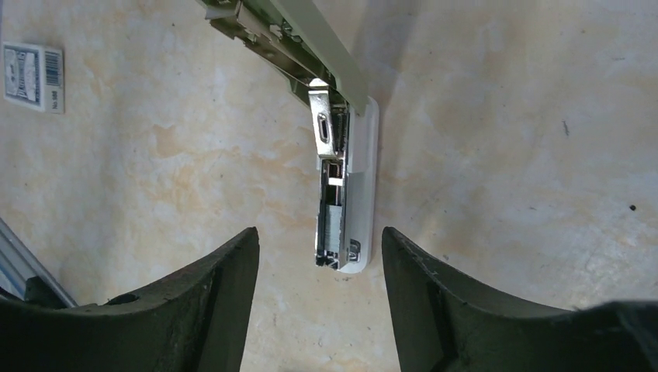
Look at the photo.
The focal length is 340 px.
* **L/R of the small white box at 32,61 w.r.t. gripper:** Left.
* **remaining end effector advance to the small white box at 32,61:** 9.4 inches.
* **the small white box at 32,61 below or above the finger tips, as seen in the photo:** Above.
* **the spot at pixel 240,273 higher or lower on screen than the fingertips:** Lower.
